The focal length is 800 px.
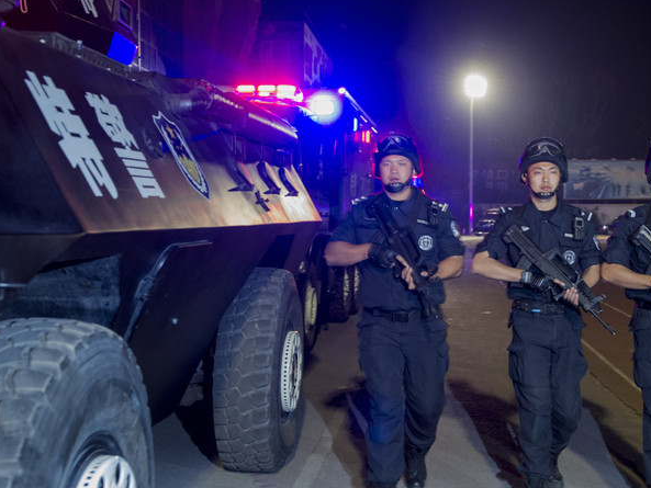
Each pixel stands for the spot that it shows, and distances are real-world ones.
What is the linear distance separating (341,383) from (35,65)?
17.3 ft

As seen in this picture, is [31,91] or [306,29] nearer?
[31,91]

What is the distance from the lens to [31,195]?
2318 millimetres

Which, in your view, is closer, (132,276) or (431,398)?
(132,276)

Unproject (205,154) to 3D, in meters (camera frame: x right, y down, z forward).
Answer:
(-0.59, -0.45, 4.00)

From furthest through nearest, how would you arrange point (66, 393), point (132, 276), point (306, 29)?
point (306, 29) > point (132, 276) > point (66, 393)

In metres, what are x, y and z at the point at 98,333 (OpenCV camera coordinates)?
(-0.69, 0.28, 2.46)

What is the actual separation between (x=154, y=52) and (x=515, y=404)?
575 cm

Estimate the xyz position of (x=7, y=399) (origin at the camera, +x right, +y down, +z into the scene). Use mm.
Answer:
(-816, 400, 2069)

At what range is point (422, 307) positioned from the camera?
4418mm

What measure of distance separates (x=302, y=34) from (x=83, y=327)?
923cm

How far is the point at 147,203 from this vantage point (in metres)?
2.98

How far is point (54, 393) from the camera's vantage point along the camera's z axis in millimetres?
2139

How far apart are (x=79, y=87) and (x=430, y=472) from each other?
323 centimetres

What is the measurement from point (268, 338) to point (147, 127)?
5.12 feet

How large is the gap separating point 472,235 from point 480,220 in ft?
11.3

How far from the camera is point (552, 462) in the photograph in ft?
15.2

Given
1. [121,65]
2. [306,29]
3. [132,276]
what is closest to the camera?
[132,276]

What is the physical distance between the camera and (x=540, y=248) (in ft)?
15.2

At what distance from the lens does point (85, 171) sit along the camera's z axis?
260cm

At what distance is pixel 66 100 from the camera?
8.94 ft

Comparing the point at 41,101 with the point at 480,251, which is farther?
the point at 480,251

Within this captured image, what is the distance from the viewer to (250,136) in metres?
4.72
